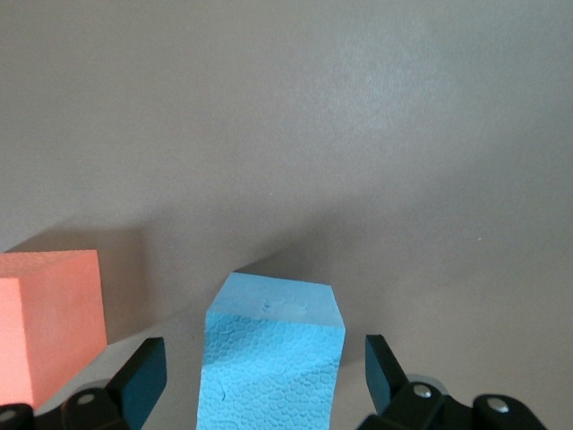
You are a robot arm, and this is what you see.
Prompt: Guess how far the blue block @ (x=270, y=359) is from the lens. Roughly is fine.
Response: Estimated at 143 mm.

